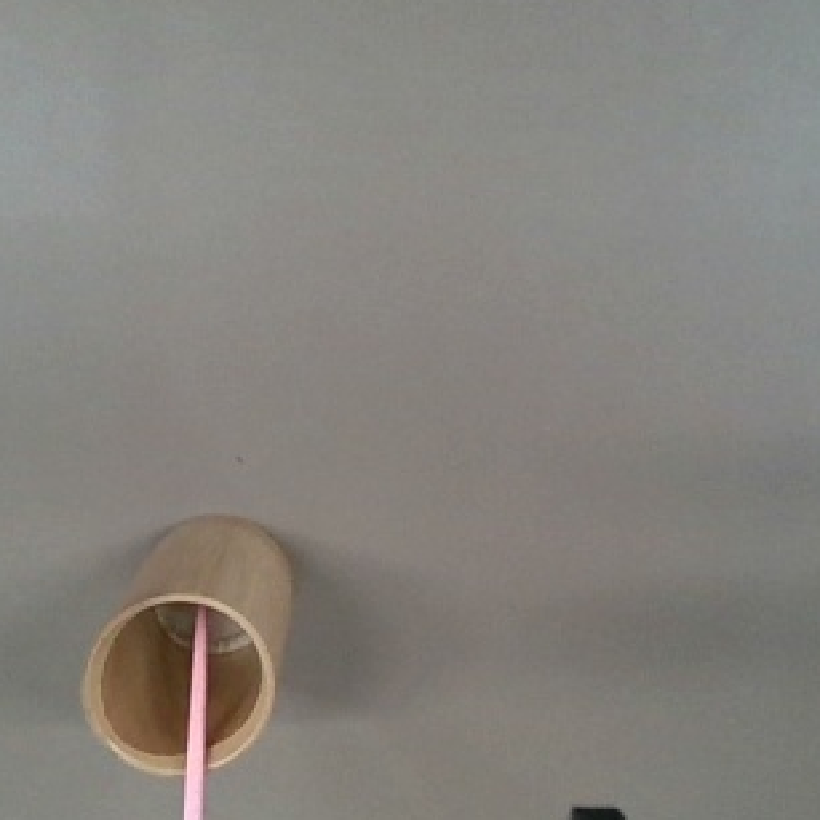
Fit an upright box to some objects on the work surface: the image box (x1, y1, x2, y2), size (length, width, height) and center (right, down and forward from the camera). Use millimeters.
1. wooden cup: [83, 516, 294, 775], [89, 78, 122], [-98, 102, 480] mm

